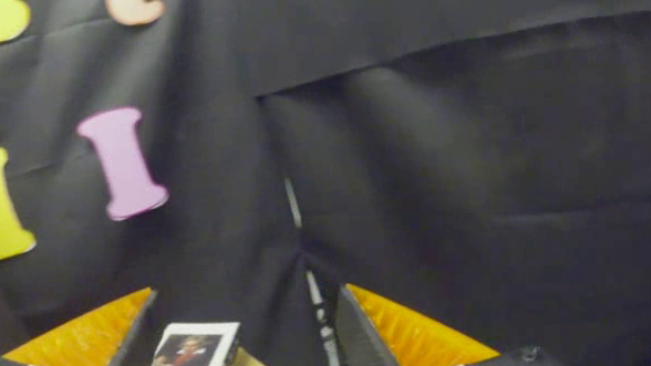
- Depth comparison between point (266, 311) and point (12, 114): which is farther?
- Point (266, 311)
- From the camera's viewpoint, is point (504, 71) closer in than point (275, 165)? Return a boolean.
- True
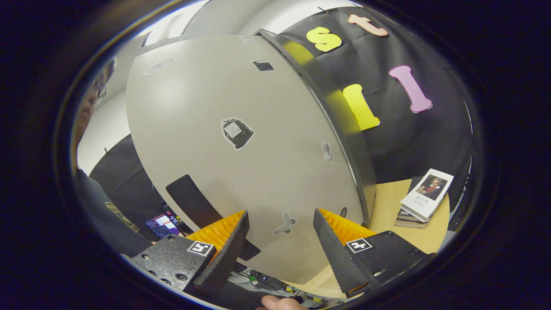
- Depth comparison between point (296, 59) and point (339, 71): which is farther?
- Point (339, 71)
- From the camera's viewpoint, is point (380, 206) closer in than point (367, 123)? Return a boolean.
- True
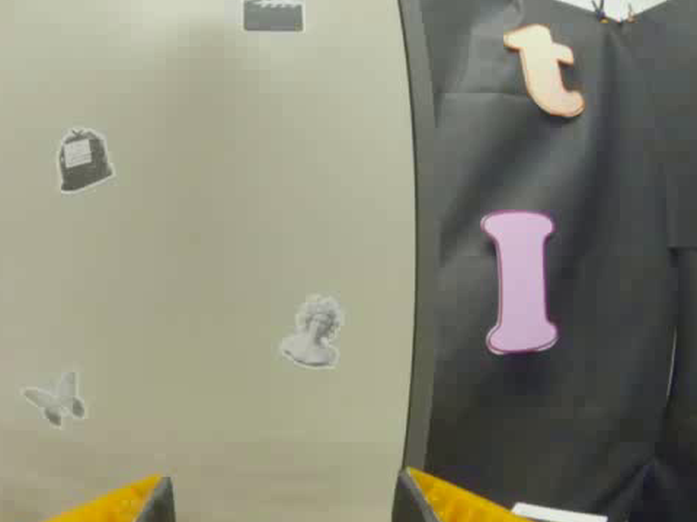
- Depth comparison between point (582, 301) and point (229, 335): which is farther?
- Point (582, 301)
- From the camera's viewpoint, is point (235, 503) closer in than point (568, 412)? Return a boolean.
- True
